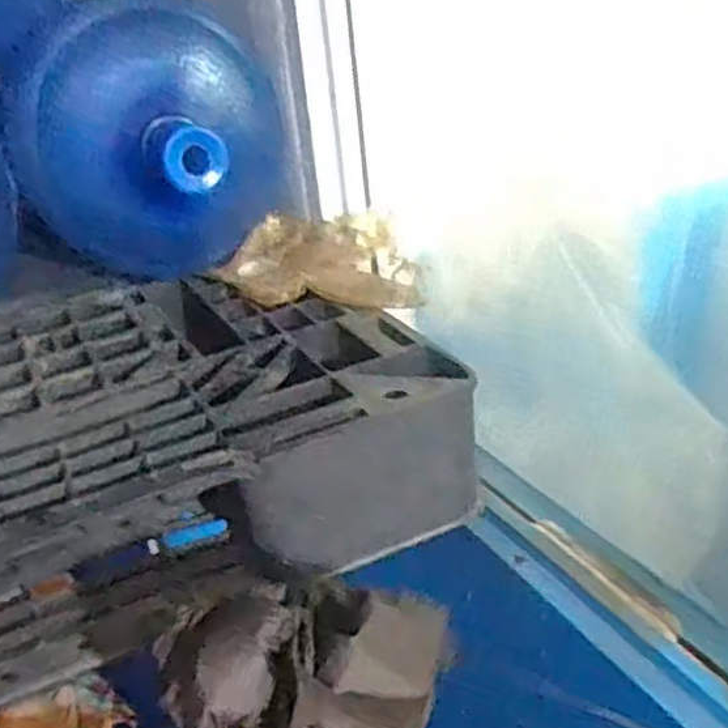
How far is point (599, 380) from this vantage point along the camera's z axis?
1.271 m

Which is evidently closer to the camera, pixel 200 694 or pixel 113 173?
pixel 200 694

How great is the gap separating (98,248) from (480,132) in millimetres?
696

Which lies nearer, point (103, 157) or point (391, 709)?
point (391, 709)

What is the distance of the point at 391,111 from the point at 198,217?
17.75 inches

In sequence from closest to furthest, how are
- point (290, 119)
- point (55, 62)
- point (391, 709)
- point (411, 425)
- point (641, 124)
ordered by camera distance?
point (391, 709)
point (411, 425)
point (55, 62)
point (290, 119)
point (641, 124)

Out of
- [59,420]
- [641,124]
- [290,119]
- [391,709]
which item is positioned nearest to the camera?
[391,709]

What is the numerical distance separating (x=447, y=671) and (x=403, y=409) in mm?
1121

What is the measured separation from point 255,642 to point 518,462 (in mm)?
994

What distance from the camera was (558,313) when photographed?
4.185 feet

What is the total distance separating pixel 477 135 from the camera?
135.0 centimetres

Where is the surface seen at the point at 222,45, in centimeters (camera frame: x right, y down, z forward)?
(-13.2, -29.4, 82.1)

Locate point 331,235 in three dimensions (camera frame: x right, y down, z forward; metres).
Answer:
(-0.032, -0.123, 0.840)

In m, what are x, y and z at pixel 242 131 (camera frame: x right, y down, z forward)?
(-0.121, -0.228, 0.865)

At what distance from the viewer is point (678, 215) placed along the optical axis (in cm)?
141.4

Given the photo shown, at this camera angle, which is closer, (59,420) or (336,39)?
(59,420)

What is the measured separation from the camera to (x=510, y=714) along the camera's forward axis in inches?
57.38

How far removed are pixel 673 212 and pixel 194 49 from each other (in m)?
0.895

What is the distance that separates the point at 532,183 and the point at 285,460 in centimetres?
83.8

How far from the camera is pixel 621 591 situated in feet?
2.138

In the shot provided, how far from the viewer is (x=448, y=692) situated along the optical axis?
60.44 inches

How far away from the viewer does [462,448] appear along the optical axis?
61.7 centimetres

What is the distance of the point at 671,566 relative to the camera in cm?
127.6
